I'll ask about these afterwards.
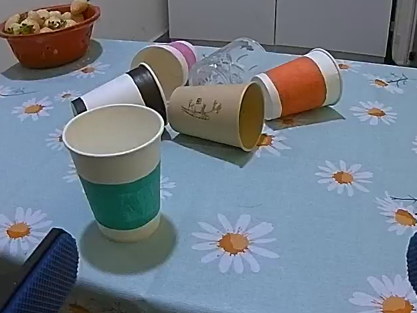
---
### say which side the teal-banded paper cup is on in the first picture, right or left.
left

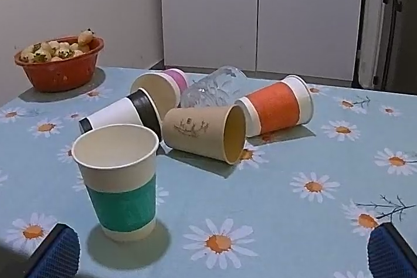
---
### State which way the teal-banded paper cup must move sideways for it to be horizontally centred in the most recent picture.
right

